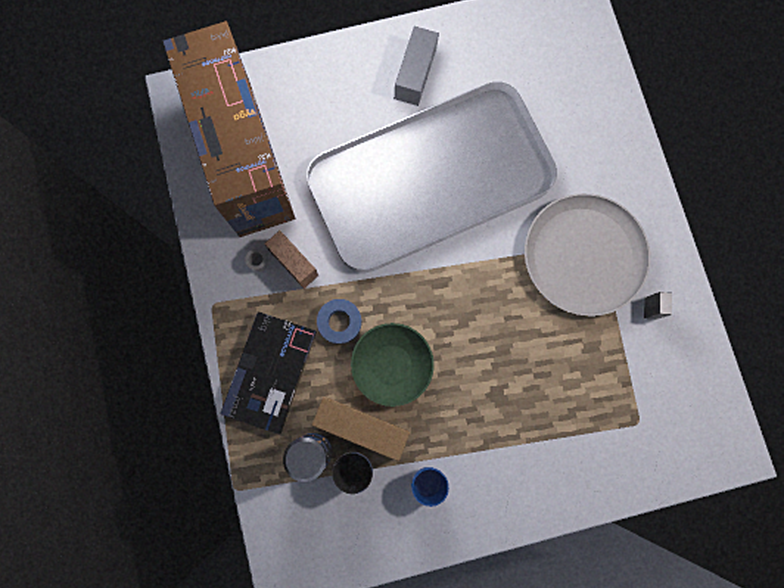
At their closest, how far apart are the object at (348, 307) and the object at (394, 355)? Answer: 0.5 in.
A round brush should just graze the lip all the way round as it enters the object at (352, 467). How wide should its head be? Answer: 2.0 in.
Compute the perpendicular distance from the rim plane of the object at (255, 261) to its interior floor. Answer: 0.9 in.
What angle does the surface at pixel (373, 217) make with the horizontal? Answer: 0 degrees.
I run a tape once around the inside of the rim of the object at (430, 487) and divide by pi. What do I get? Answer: 1.8 in.
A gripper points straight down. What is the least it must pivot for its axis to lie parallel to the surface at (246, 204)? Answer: 0 degrees.
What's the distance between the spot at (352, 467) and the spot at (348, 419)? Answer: 3.3 in.
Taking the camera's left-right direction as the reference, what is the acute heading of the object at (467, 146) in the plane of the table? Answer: 24 degrees.
